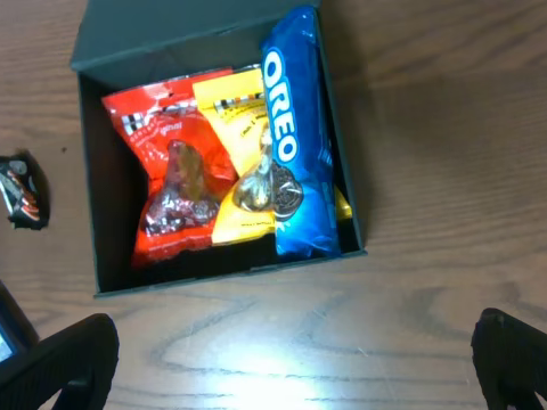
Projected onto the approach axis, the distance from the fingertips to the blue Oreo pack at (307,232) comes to 13.9 centimeters.
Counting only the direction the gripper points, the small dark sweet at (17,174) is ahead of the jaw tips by 26.0 centimeters.
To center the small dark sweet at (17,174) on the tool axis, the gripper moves 26.7 centimeters to the left and 5.1 centimeters down.
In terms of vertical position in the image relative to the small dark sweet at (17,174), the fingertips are further down.
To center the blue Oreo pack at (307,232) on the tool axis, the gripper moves 0.9 centimeters to the right and 4.6 centimeters down.
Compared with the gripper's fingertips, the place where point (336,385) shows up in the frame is lower.
